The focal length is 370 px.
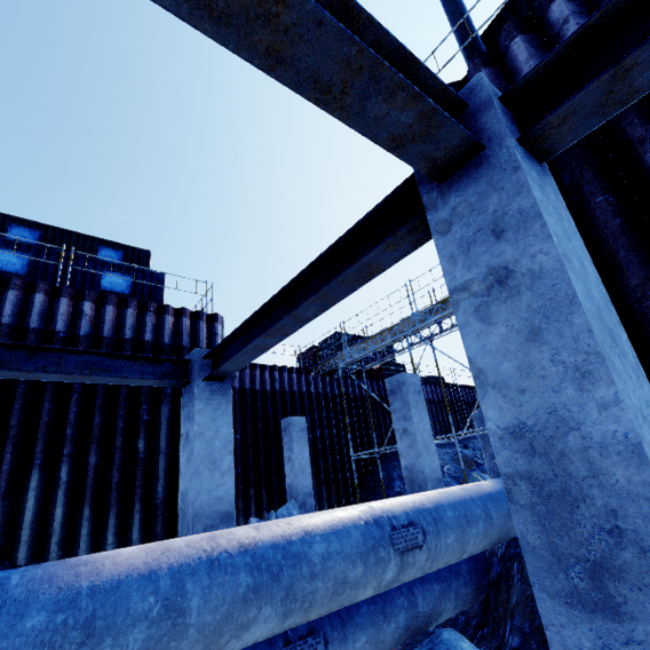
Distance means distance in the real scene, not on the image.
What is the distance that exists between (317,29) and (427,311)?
12.3 meters

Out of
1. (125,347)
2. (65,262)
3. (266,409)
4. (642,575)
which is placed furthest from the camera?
(266,409)

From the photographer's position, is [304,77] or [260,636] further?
[260,636]

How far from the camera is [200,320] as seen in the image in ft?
36.8

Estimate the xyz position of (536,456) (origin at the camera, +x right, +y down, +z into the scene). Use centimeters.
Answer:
(99, 62, 171)

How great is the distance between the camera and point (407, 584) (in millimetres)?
3651

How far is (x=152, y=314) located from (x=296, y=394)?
27.9ft

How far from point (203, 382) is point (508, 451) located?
476 centimetres

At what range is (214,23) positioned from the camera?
1.46m

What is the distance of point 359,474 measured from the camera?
1774cm

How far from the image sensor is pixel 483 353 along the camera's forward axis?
6.56 ft

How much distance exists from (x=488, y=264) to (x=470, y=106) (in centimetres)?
106

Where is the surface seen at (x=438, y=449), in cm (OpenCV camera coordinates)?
(661, 727, 2113)

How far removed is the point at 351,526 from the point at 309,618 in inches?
25.9

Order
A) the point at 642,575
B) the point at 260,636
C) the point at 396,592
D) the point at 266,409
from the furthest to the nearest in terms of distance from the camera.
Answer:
1. the point at 266,409
2. the point at 396,592
3. the point at 260,636
4. the point at 642,575

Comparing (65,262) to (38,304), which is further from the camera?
(65,262)

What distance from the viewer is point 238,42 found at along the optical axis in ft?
5.02

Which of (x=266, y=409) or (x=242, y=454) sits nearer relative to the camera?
(x=242, y=454)

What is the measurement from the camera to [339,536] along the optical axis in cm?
273

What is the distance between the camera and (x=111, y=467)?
330 inches

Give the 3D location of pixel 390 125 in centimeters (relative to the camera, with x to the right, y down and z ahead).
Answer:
(35, -105, 197)

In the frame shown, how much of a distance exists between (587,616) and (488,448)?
1293 centimetres

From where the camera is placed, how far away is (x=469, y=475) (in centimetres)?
1770
